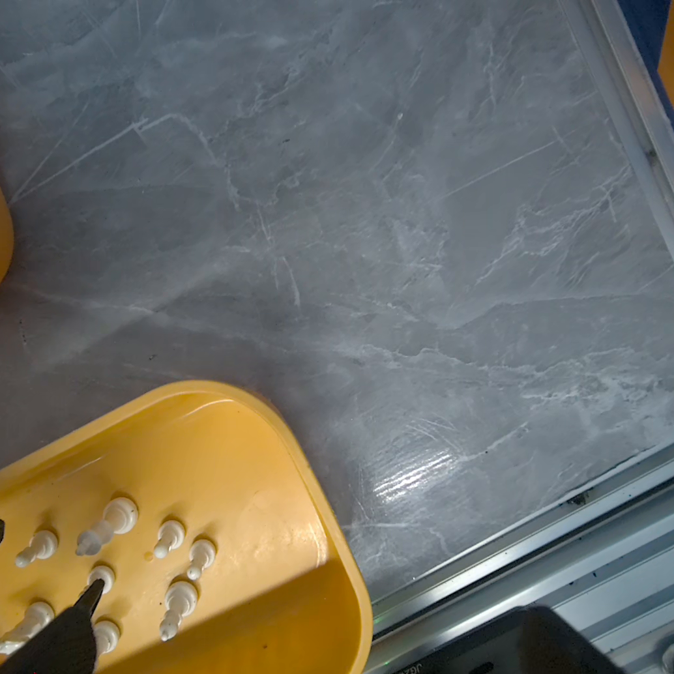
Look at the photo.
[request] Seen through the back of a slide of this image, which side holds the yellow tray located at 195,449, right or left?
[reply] right
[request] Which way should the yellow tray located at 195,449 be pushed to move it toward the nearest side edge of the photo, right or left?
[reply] left
